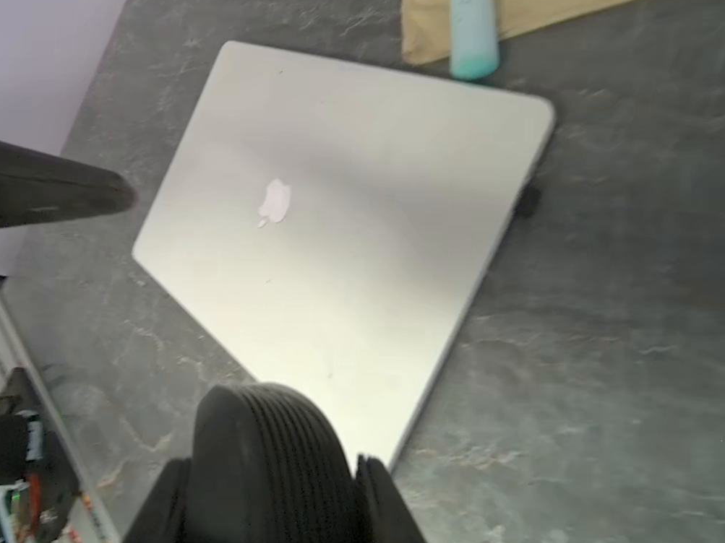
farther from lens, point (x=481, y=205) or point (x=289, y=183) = point (x=289, y=183)
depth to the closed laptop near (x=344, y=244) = 12.3 inches
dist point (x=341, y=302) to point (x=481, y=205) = 3.8 inches
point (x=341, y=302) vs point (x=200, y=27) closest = point (x=341, y=302)
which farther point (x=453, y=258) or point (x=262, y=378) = point (x=262, y=378)
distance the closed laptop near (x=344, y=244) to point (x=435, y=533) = 5.9 inches
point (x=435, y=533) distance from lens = 10.5 inches
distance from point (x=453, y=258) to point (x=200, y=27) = 14.6 inches
